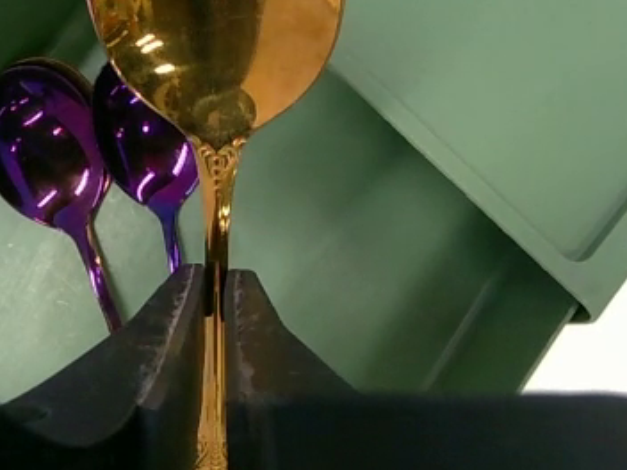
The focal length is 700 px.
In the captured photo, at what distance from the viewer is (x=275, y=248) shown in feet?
0.804

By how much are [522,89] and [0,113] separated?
6.12 inches

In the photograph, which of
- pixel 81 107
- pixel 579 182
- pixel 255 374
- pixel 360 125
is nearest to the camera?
pixel 255 374

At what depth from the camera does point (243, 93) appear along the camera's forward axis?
111 mm

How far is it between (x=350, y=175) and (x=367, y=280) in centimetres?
3.7

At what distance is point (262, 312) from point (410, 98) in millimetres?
91

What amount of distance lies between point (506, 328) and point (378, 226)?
2.11 inches

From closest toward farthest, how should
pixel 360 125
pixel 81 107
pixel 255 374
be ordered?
pixel 255 374, pixel 81 107, pixel 360 125

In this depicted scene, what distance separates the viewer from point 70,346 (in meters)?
0.235

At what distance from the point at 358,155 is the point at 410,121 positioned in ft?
0.207

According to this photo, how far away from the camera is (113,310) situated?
0.765 feet

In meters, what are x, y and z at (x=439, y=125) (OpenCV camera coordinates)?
(0.032, -0.029, 0.184)

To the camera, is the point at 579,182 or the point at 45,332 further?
the point at 45,332

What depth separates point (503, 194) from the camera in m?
0.185

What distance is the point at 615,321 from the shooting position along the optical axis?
1.398ft

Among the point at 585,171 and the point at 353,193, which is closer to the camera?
the point at 585,171

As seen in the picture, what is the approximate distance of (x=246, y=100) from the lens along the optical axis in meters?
0.112

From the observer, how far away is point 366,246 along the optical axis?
0.808 ft

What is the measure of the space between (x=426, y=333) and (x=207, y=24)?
0.560ft

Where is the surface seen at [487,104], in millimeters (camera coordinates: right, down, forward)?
(46, -35, 188)

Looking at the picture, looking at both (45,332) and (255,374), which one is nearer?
(255,374)

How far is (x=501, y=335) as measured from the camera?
22.7 centimetres

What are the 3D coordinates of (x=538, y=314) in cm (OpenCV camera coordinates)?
(6.5, 2.3, 21.0)
